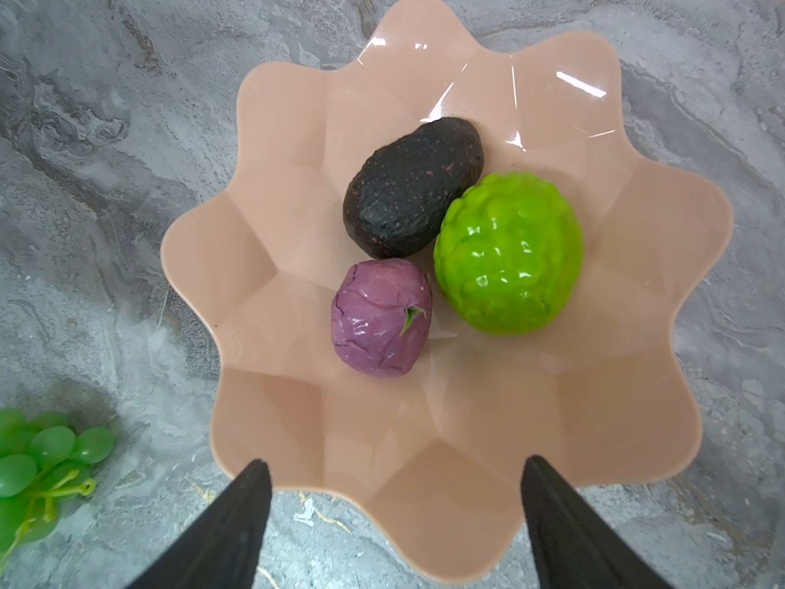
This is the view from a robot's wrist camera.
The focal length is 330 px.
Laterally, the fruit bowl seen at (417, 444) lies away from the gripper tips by 0.5 in right.
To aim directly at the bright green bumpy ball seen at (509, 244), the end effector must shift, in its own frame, up.
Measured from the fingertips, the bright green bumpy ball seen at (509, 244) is 3.7 in away.
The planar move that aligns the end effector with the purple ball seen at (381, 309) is 0.1 in left and 0.4 in up.
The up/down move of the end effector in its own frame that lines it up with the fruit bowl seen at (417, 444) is 2.0 in down.
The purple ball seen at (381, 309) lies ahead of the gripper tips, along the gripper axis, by 2.7 in.
